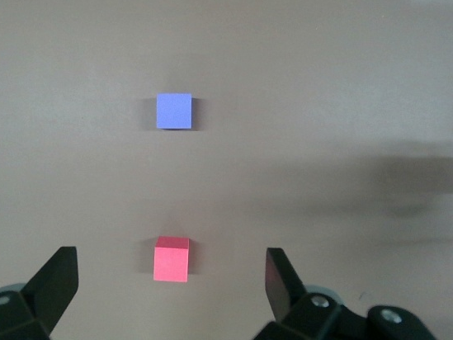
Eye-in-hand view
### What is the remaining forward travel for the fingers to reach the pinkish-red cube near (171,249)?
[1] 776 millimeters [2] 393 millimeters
2

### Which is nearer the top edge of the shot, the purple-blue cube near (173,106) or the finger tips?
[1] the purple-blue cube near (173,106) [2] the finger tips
1

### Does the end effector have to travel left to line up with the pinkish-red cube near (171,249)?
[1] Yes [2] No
1

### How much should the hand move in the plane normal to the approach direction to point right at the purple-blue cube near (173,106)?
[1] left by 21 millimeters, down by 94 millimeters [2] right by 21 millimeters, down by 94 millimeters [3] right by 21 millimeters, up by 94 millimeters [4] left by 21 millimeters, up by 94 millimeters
4

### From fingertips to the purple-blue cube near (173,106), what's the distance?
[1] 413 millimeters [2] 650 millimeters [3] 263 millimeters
1

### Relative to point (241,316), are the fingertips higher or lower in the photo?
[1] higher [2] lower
1

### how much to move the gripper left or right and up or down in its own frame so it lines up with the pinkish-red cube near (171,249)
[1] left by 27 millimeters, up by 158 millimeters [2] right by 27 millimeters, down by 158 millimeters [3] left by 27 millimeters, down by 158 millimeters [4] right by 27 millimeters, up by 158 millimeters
3

